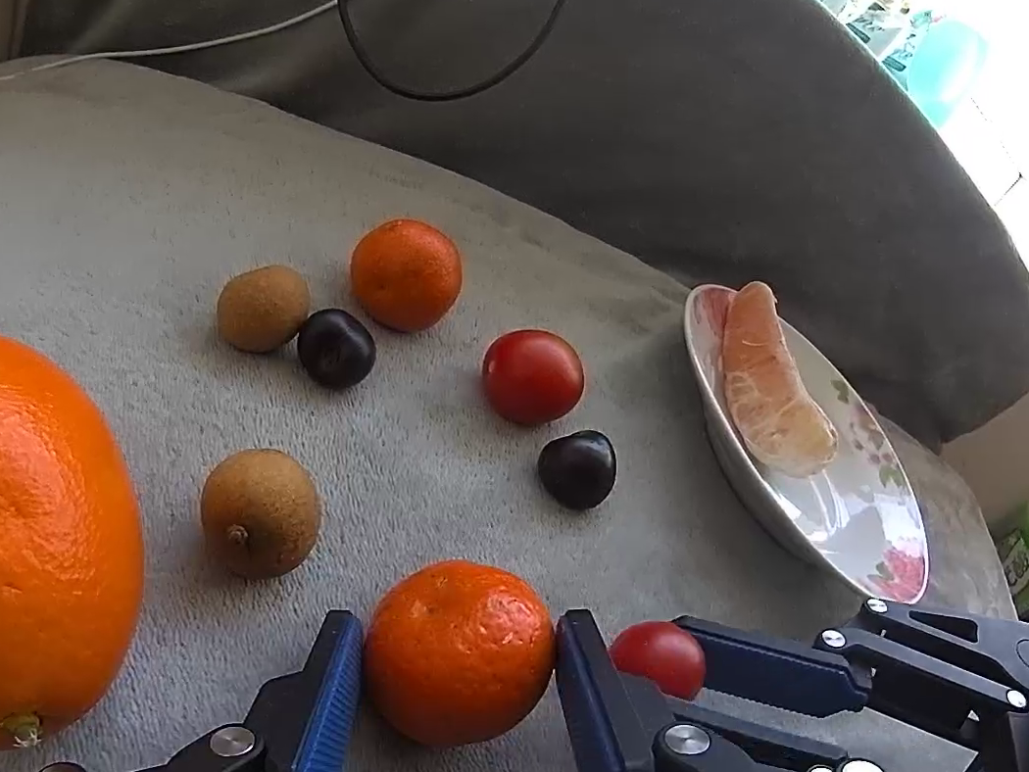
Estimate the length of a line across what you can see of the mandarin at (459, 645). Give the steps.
Real span ~ 3.8 cm
Edge pixels: (459, 560), (459, 745)
Apparent span = 745 - 560 = 185 px
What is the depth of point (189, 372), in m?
0.150
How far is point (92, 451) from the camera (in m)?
0.084
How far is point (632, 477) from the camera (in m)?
0.207
